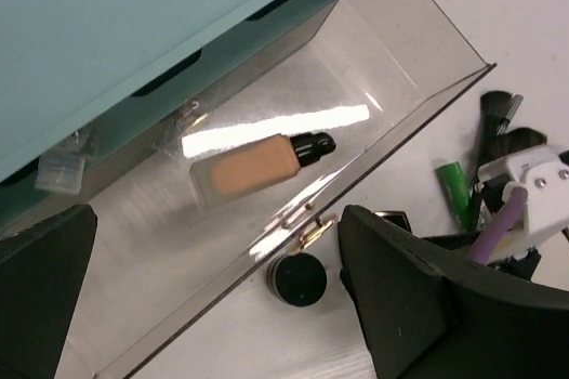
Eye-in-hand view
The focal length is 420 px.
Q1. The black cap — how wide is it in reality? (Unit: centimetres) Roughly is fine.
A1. 2 cm

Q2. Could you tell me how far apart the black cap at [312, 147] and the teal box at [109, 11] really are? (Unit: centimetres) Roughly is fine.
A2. 15 cm

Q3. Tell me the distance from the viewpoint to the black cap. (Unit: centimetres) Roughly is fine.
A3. 29 cm

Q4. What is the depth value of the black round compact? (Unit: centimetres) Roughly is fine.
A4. 35 cm

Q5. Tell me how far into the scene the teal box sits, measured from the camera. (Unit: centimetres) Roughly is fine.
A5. 24 cm

